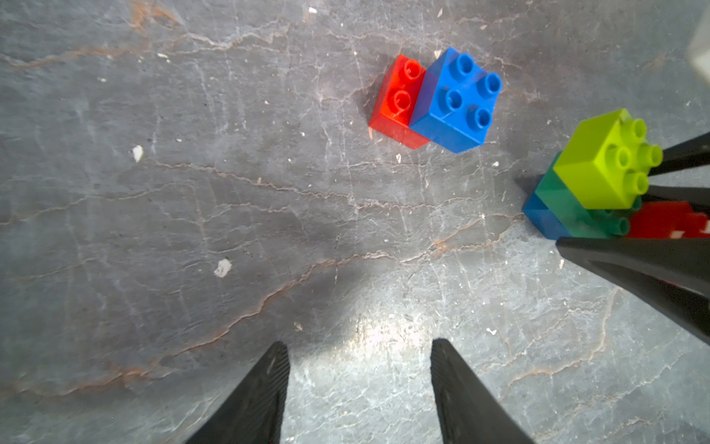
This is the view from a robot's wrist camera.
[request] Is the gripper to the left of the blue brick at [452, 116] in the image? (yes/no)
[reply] yes
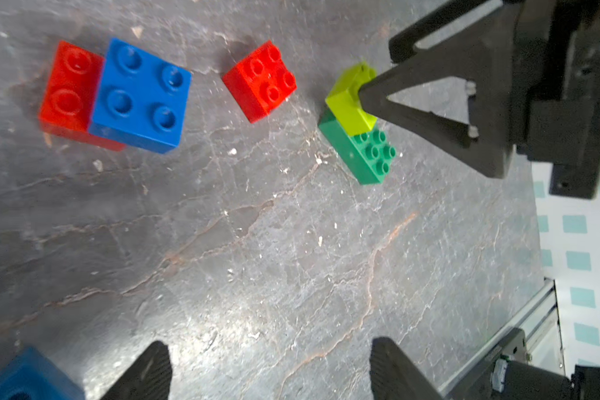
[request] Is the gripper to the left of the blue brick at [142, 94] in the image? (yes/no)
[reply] no
